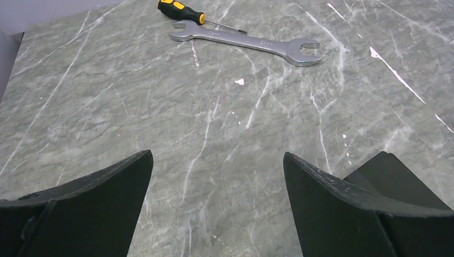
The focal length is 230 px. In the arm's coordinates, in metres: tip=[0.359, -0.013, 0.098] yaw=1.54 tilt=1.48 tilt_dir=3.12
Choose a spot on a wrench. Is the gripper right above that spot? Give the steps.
Wrench: pixel (287, 49)
Spot straight below the gripper: (230, 198)
Offset right in the picture: about 0.078 m
Offset up in the picture: about 0.192 m
Picture right, in the arm's axes = (cos(yaw), sin(yaw)) = (cos(1.54), sin(1.54)) = (0.031, 1.000)
Picture up, in the arm's axes = (-sin(yaw), cos(yaw)) = (-1.000, 0.031)
Move = offset right * picture right + offset up * picture up = 0.078 * (0.031, 1.000) + 0.192 * (-1.000, 0.031) = (-0.190, 0.084) m
Target = tip + move = (0.359, -0.013) + (-0.190, 0.084) = (0.169, 0.071) m
Length of the move = sqrt((-0.190)^2 + 0.084^2) = 0.208 m
Lined up (within 0.02 m)? 0.208 >= 0.02, so no
